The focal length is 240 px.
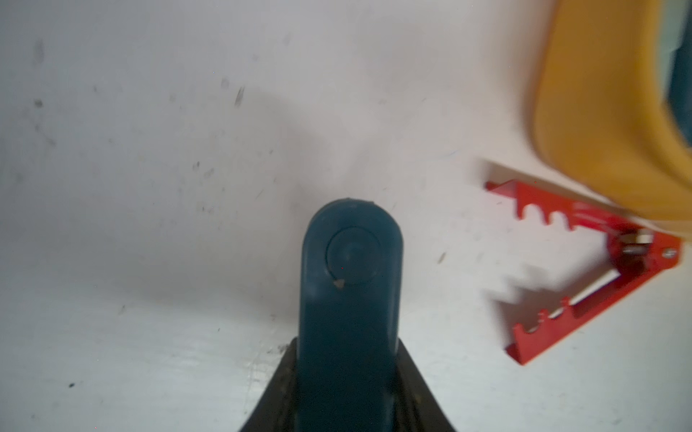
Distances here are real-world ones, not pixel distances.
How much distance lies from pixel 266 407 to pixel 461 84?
0.197 m

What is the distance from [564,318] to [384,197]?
13.5 centimetres

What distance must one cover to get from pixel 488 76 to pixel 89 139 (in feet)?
0.814

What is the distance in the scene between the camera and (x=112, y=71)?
130 millimetres

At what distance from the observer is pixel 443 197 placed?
0.534 ft

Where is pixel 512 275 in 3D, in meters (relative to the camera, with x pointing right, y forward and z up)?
(0.118, 0.170, -0.042)

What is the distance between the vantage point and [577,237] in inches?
7.19

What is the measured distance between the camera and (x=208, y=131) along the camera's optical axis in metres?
0.138

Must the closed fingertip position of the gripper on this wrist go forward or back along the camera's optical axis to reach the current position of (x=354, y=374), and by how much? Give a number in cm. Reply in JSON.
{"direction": "back", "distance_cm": 2.0}

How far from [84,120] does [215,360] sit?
13.8 cm

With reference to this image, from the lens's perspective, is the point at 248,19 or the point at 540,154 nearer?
the point at 248,19

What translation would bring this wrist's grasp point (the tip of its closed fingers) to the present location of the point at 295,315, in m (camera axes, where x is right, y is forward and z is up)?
(-0.029, 0.047, -0.007)

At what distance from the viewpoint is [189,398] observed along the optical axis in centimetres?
13.0

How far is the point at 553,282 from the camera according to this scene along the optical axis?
176mm

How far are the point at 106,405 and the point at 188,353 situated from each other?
4.2cm

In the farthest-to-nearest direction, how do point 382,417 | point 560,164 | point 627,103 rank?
point 560,164
point 627,103
point 382,417

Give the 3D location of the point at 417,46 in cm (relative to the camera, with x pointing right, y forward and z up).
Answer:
(5.0, 16.5, 10.5)

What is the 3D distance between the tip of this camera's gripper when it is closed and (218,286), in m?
0.081

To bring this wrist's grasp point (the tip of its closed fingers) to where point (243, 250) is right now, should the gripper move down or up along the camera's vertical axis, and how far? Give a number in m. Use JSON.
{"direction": "up", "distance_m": 0.029}

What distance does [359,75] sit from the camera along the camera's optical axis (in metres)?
0.156

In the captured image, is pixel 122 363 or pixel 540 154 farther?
pixel 540 154

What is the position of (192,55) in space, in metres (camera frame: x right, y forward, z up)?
(-0.087, 0.138, 0.083)

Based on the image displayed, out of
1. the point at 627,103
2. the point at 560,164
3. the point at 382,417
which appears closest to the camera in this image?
the point at 382,417

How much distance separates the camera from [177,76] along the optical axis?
0.447ft

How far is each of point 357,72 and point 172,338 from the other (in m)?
0.180

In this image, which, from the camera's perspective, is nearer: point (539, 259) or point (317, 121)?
point (317, 121)

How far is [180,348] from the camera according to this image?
0.427ft
